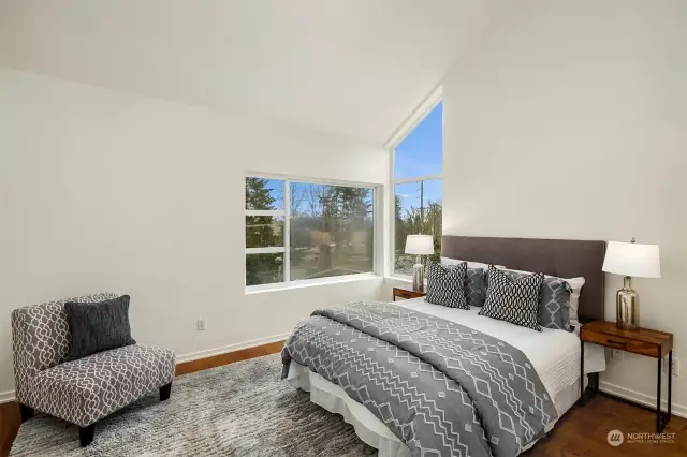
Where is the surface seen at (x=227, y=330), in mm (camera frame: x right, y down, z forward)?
(-1232, 1085, 3797)

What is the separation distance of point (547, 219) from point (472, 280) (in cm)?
88

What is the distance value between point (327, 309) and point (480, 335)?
121 centimetres

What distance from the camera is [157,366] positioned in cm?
261

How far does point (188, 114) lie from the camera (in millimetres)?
3508

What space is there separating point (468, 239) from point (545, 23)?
2174 mm

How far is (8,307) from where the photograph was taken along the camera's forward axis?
2758mm

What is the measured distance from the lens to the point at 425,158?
4.71 metres

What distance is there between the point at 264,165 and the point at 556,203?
116 inches

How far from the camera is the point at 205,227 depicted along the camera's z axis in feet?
12.0

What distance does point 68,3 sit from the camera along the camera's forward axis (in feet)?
8.03

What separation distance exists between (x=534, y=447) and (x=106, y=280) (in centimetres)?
349

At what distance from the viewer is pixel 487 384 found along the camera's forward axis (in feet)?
6.22

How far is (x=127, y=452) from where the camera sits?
2143 mm

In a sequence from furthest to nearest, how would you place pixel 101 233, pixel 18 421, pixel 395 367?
1. pixel 101 233
2. pixel 18 421
3. pixel 395 367

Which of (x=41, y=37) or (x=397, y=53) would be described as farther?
(x=397, y=53)

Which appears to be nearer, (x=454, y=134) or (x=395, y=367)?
(x=395, y=367)

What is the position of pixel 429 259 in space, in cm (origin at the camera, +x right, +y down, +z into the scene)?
(112, 40, 463)

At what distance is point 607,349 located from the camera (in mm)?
2945

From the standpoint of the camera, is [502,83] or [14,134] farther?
[502,83]

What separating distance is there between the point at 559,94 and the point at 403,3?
163 centimetres

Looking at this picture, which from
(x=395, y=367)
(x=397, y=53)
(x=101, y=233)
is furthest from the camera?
(x=397, y=53)

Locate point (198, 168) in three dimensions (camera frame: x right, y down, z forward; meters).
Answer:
(-1.45, -0.59, 3.58)
